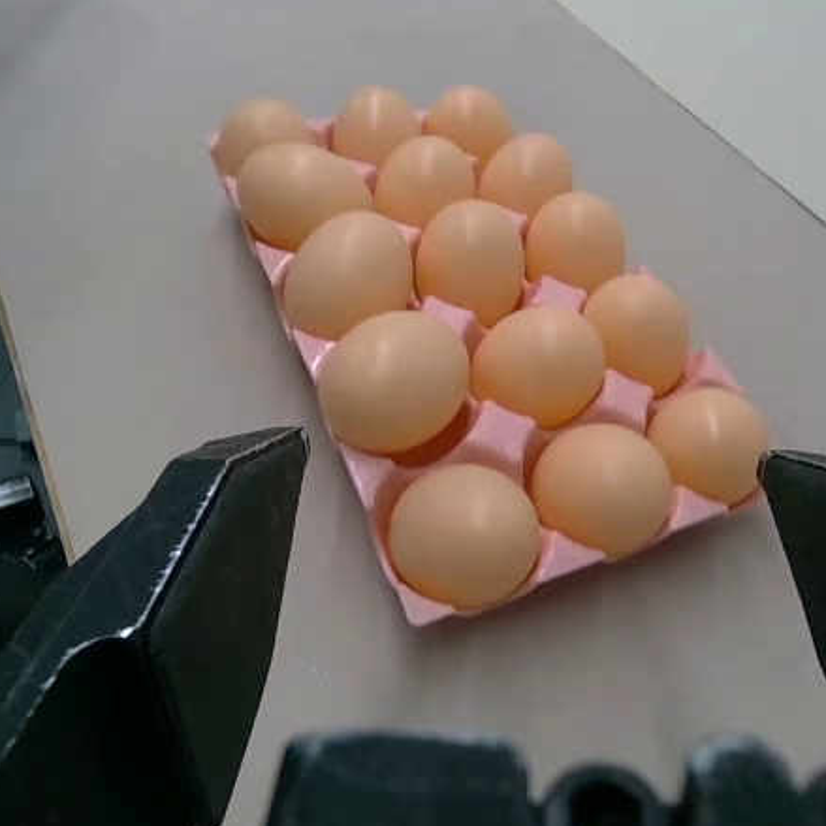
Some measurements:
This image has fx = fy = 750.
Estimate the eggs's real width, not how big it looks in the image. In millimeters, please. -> 40 mm
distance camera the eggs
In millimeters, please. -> Close to 257 mm.
